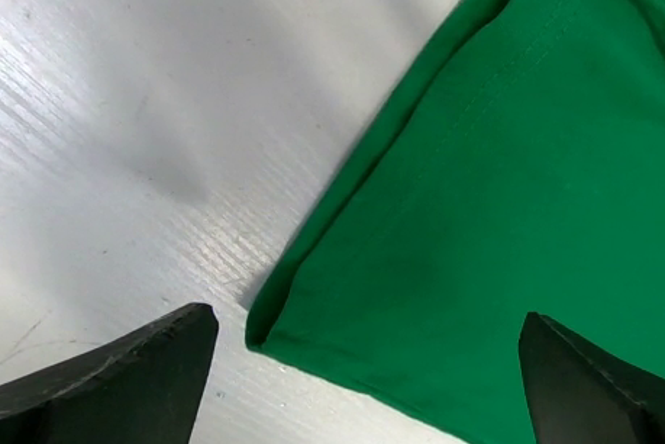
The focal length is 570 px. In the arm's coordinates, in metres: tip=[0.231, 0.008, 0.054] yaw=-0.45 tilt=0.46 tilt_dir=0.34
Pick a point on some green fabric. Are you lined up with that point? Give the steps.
Green fabric: pixel (609, 154)
Going straight down, the gripper lands at: (326, 237)
Offset right in the picture ≈ 0.101 m
Offset up in the picture ≈ 0.018 m
Picture right, in the arm's axes = (cos(yaw), sin(yaw)) = (cos(-0.45), sin(-0.45)) = (0.900, -0.435)
Picture up, in the arm's axes = (-sin(yaw), cos(yaw)) = (0.435, 0.900)
Move = offset right * picture right + offset up * picture up = 0.101 * (0.900, -0.435) + 0.018 * (0.435, 0.900) = (0.099, -0.028) m
Target = tip + move = (0.231, 0.008) + (0.099, -0.028) = (0.330, -0.020) m
Distance to move = sqrt(0.099^2 + (-0.028)^2) = 0.103 m
Lined up (within 0.02 m)? 0.103 >= 0.02, so no
